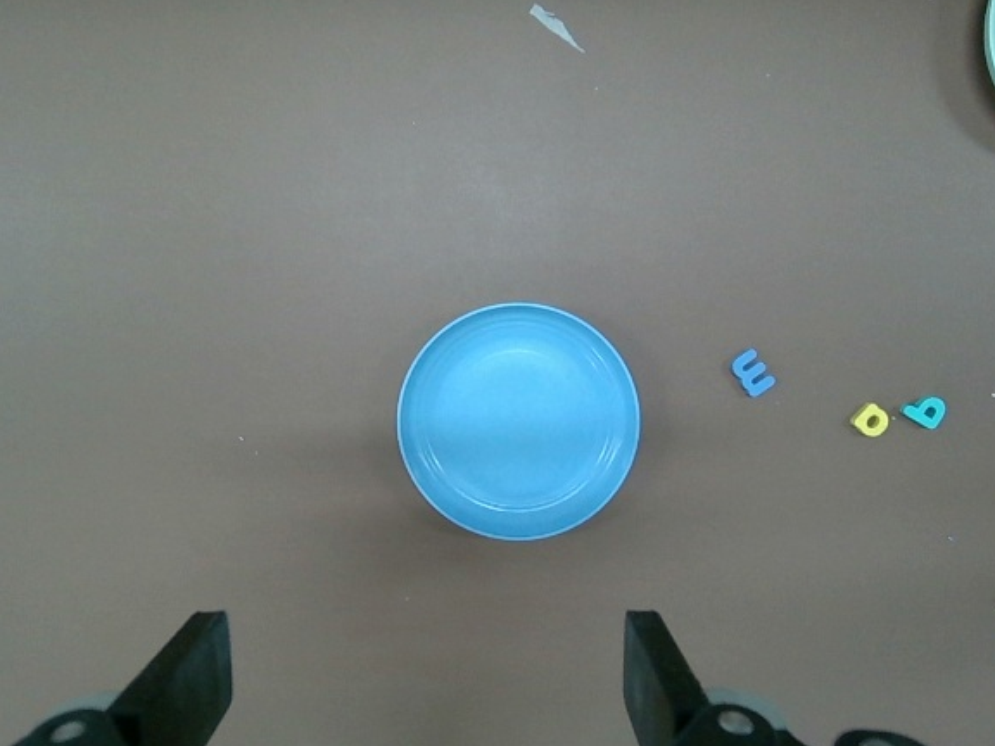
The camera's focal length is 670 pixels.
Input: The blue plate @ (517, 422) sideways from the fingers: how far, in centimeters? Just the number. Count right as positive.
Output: 4.8
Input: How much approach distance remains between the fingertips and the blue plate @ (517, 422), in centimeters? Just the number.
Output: 40.0
